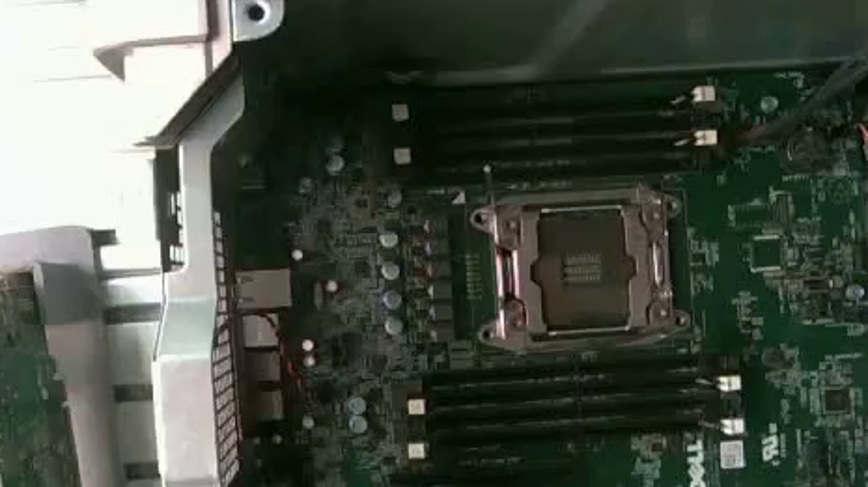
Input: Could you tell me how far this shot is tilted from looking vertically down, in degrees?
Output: about 7 degrees
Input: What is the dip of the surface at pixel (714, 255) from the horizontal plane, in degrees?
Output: about 2 degrees
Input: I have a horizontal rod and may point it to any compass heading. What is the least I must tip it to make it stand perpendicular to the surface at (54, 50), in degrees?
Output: about 90 degrees
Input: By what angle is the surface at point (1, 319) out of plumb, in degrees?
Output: about 7 degrees
